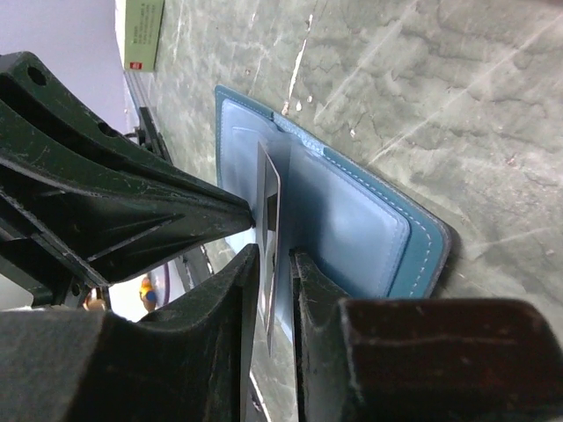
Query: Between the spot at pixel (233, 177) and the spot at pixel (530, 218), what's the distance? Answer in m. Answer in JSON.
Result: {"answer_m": 0.150}
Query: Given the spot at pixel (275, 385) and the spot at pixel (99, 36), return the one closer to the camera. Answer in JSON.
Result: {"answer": "spot at pixel (275, 385)"}
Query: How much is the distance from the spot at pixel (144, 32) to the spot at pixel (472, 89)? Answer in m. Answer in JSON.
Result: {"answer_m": 0.350}
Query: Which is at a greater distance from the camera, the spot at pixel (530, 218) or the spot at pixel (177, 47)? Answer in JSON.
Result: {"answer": "spot at pixel (177, 47)"}
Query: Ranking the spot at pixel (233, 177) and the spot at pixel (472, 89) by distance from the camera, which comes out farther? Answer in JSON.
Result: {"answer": "spot at pixel (233, 177)"}
